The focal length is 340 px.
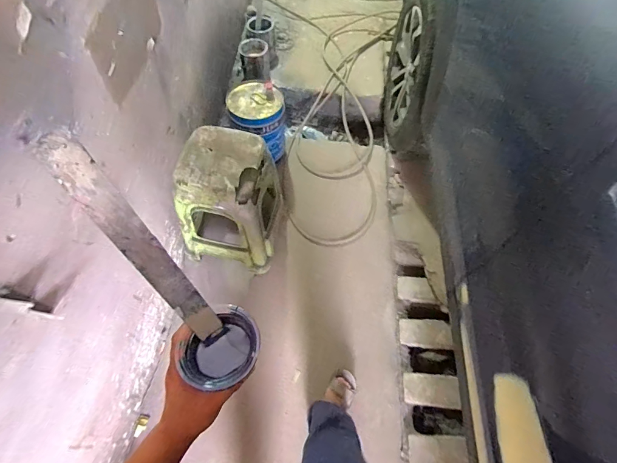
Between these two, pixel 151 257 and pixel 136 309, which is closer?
pixel 151 257

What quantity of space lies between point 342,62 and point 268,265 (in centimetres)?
153.7

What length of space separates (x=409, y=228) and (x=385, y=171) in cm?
40.1

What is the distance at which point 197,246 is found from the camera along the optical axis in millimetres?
1439

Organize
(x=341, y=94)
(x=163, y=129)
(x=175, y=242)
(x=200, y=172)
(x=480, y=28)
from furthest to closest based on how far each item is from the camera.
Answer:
1. (x=341, y=94)
2. (x=175, y=242)
3. (x=163, y=129)
4. (x=200, y=172)
5. (x=480, y=28)

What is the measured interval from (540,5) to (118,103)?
3.688 ft

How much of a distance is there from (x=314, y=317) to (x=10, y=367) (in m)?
0.982

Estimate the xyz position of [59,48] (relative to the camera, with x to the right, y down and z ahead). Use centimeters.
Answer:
(-54.4, -40.1, 74.8)

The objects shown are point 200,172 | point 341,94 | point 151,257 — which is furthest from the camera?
point 341,94

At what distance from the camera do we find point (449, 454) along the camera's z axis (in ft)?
4.200

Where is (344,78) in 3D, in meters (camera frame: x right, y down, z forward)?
(0.235, -0.993, 2.223)

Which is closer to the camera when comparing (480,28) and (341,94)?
(480,28)

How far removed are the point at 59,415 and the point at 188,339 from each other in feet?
2.318

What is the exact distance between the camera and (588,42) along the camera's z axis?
2.286 ft

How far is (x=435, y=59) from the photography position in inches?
47.36

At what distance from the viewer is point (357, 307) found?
1436mm

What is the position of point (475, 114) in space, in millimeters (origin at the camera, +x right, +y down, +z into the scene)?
(497, -348, 1018)

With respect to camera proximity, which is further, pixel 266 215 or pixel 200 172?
pixel 266 215

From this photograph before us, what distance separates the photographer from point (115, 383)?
1074 millimetres

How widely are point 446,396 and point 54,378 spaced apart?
1.309m

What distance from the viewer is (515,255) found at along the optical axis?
0.819m

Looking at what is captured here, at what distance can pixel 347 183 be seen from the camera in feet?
6.042

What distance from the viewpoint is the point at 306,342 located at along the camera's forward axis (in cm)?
138.9
